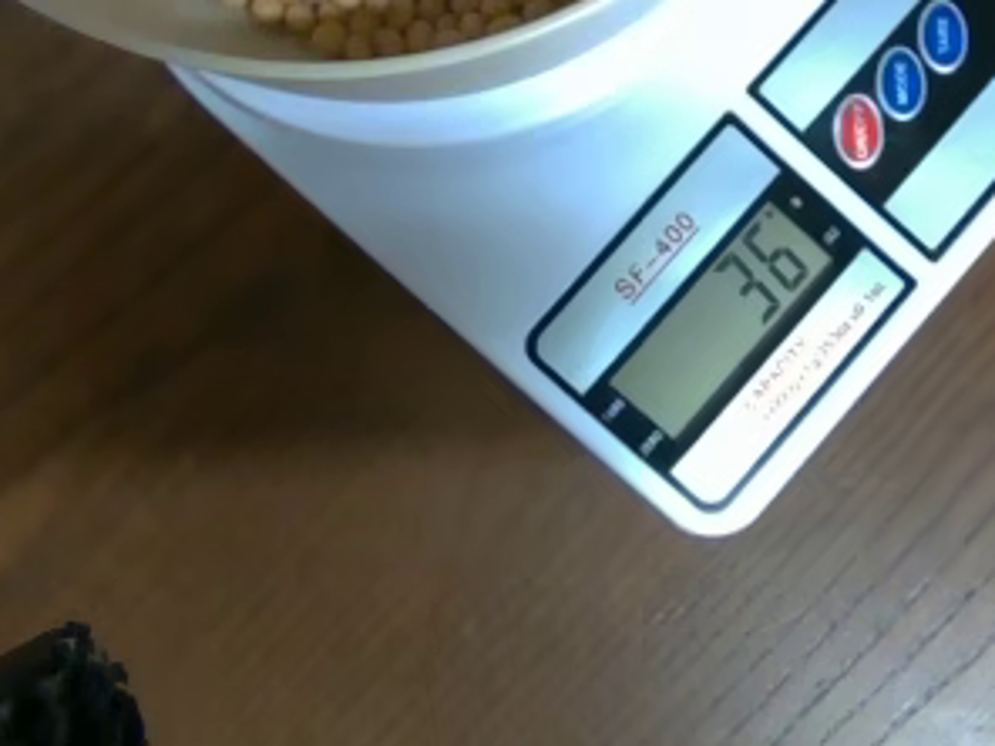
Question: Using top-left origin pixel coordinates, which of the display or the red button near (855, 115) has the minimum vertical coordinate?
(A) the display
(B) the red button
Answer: B

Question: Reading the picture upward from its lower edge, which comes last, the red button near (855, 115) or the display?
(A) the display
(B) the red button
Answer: B

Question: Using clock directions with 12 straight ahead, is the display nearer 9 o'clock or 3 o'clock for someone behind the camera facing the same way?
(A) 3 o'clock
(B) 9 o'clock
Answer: A

